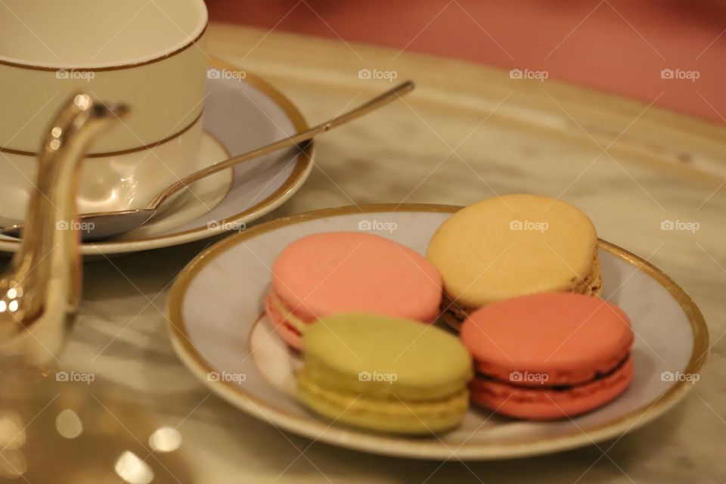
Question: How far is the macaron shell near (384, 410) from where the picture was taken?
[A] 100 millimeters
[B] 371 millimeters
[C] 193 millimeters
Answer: [B] 371 millimeters

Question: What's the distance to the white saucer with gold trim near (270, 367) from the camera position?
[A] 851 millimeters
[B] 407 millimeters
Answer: [B] 407 millimeters

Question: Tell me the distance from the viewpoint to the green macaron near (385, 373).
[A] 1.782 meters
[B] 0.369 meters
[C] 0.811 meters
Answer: [B] 0.369 meters

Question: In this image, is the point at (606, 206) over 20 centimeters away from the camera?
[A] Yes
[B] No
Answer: [A] Yes

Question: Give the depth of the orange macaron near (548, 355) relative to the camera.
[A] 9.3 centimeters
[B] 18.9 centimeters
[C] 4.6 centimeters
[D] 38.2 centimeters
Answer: [D] 38.2 centimeters

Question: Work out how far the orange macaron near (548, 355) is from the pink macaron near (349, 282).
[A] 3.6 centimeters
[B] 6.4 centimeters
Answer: [B] 6.4 centimeters

